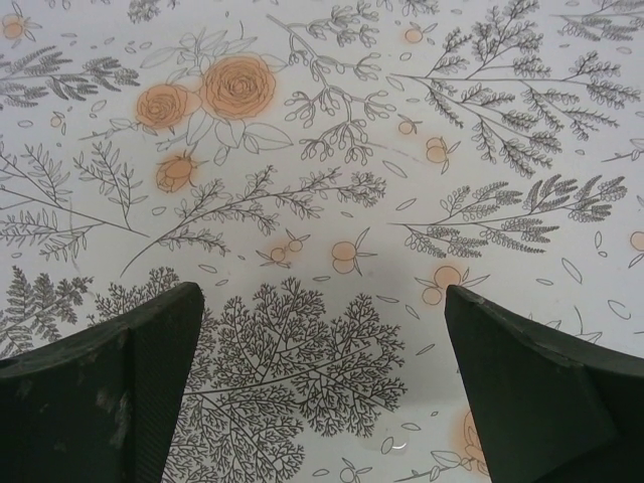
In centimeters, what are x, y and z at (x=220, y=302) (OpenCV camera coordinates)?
(-4.4, 2.7, 17.9)

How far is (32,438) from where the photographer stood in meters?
0.063

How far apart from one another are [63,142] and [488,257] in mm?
219

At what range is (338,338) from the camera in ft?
0.568

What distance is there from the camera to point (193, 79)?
0.209m

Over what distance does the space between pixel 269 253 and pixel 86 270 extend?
88 millimetres

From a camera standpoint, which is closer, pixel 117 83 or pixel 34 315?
pixel 34 315

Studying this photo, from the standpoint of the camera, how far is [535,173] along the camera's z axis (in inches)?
7.36

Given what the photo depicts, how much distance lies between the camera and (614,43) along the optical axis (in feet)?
0.662

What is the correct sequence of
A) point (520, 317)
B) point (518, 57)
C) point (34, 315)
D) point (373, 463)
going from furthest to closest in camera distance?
point (518, 57) → point (34, 315) → point (373, 463) → point (520, 317)

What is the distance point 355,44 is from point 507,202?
114 millimetres

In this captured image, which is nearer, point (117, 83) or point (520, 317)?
point (520, 317)

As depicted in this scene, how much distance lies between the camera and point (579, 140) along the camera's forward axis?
19.0 centimetres

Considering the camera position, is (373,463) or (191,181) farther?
(191,181)

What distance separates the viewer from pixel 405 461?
0.525 ft

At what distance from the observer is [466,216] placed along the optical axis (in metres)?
0.183

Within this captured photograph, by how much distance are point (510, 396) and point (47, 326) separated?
0.192 meters

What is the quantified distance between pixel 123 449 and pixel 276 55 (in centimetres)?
19.1

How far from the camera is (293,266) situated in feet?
0.597

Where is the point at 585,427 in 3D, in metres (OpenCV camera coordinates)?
(0.048, 0.034, 0.071)

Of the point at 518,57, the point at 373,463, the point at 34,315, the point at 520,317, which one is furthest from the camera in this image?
the point at 518,57

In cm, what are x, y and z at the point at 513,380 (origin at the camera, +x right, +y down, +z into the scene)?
(4.8, 3.4, 9.5)

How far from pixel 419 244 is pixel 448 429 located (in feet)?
0.261
